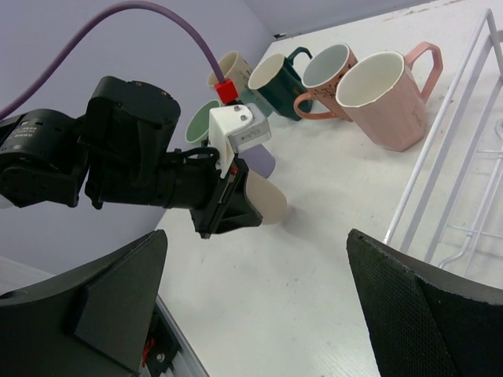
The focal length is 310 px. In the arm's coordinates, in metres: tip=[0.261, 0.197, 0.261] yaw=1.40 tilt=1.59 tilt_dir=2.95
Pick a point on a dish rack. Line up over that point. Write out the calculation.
Dish rack: pixel (460, 229)
Going straight down, the gripper lands at: (429, 341)
Offset right in the image ≈ 0.067 m
Offset up in the image ≈ 0.097 m
Image right, in the arm's axes = (cos(yaw), sin(yaw)) = (cos(1.40), sin(1.40)) = (0.170, 0.985)
Image up, in the arm's axes = (-sin(yaw), cos(yaw)) = (-0.985, 0.170)
Move = offset right × image right + offset up × image up = 0.067 × (0.170, 0.985) + 0.097 × (-0.985, 0.170) = (-0.084, 0.082) m
Goal = tip + move = (0.261, 0.197) + (-0.084, 0.082) = (0.177, 0.279) m
Length of the move = √((-0.084)² + 0.082²) = 0.117 m
Lined up before the move (within 0.02 m)? 0.117 ≥ 0.02, so no
